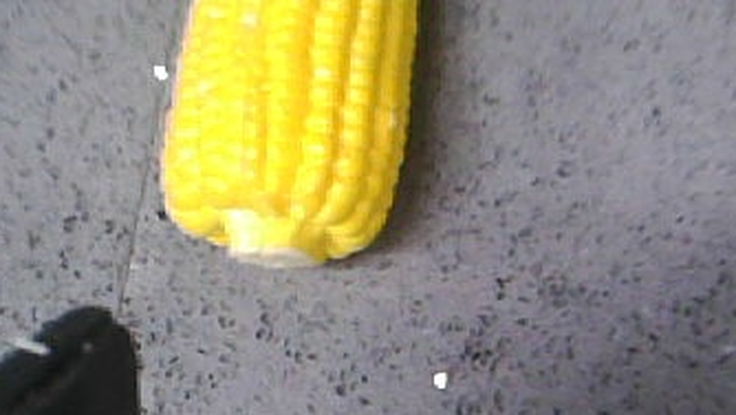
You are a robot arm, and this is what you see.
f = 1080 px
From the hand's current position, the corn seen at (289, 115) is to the left.
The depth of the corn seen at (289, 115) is 9 inches.
